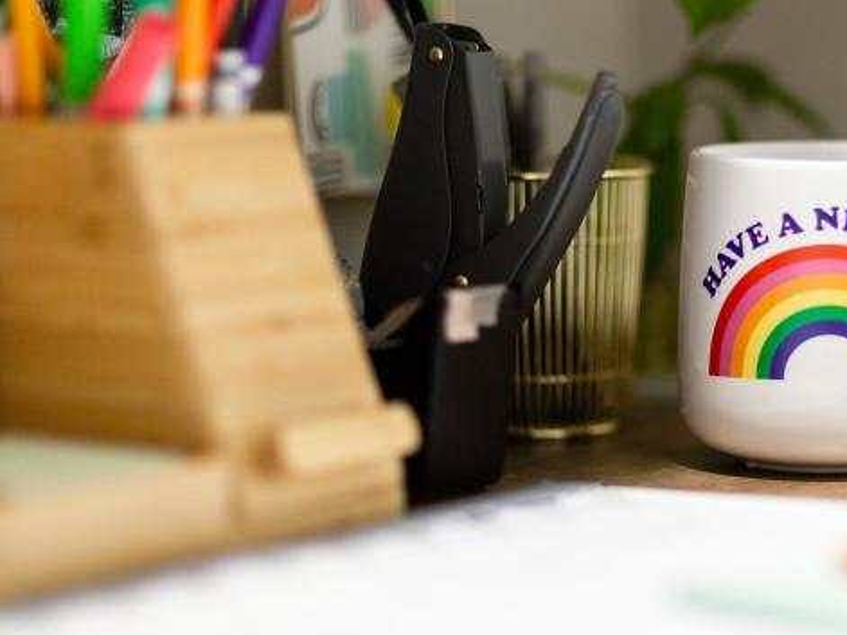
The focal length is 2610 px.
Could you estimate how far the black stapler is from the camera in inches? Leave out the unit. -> 32.0
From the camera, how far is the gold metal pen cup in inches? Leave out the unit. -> 36.0
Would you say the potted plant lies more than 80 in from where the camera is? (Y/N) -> N
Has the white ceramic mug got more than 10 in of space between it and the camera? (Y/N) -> Y
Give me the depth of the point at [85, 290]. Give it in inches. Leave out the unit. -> 26.6
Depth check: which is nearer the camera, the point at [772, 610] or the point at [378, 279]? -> point at [772, 610]
